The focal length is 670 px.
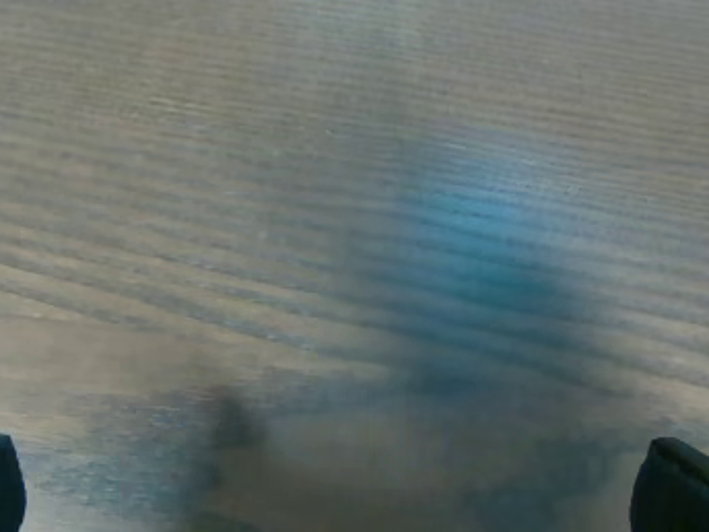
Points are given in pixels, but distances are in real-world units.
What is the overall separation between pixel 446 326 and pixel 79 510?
110mm

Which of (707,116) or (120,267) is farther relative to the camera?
(707,116)

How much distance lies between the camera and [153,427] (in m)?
0.18

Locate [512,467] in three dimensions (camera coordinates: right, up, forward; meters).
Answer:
(0.041, -0.053, 0.182)

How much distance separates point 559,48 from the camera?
247 millimetres

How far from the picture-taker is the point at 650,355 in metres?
0.20

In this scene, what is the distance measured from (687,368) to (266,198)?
13.3 centimetres

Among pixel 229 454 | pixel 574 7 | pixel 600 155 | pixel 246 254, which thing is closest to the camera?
pixel 229 454

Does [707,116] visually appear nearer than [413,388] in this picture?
No

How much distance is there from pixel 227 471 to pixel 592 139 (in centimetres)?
15.9

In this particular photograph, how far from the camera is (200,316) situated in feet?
0.63

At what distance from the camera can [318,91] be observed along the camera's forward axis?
230mm

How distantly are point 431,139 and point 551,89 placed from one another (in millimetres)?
50

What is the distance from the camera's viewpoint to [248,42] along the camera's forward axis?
23.7 centimetres

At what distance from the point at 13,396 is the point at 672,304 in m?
0.19

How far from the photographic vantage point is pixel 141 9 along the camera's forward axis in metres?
0.24

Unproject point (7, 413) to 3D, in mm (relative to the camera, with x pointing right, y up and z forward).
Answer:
(-93, -40, 177)

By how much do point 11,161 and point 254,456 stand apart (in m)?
0.12

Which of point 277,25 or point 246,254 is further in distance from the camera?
point 277,25

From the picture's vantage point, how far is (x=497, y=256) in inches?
8.18

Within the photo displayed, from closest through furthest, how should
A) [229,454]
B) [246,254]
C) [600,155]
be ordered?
[229,454], [246,254], [600,155]

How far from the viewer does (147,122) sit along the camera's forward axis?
0.22 meters

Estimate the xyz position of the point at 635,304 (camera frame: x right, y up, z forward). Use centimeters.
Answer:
(8.4, -1.1, 20.4)
